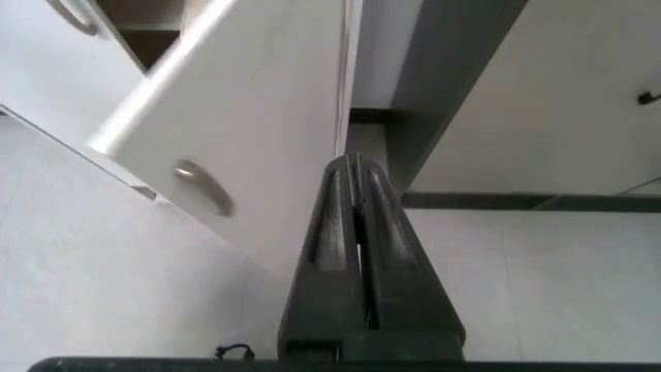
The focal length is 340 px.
Operator: What's the depth of pixel (419, 206) in this frame? Give it in mm. Number only.
Robot: 1045
